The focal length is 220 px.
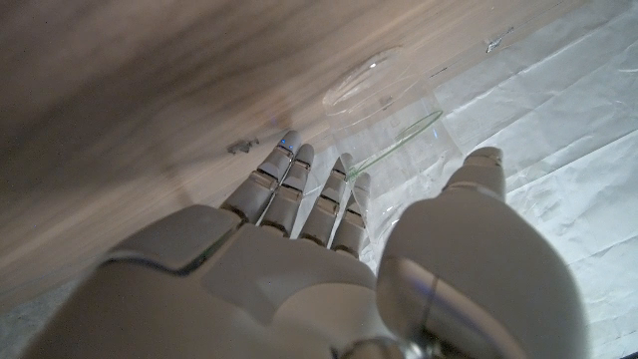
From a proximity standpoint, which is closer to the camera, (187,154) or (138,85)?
(138,85)

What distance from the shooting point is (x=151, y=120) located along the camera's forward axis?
70mm

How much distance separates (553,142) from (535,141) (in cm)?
4.2

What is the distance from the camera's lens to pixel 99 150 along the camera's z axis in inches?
2.80

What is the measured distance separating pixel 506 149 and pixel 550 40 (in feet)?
0.844

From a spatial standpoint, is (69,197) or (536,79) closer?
(69,197)

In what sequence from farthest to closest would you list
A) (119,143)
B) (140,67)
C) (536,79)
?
(536,79) → (119,143) → (140,67)

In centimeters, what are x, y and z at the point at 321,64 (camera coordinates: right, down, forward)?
(-0.1, -5.0, 9.7)

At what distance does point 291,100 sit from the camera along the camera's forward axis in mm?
119

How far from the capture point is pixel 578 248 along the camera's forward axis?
1.916 ft

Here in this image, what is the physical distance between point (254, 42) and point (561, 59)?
2.667 feet

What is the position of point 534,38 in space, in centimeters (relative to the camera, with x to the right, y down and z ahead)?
(52.3, -34.0, 54.7)

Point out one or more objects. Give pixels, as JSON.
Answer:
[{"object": "empty cup", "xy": [384, 95]}]

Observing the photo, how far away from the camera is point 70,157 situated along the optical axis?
0.220ft

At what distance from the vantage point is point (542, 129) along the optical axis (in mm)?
560

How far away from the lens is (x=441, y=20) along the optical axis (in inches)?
4.90

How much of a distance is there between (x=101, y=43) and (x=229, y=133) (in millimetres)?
78

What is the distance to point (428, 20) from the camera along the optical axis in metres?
0.114
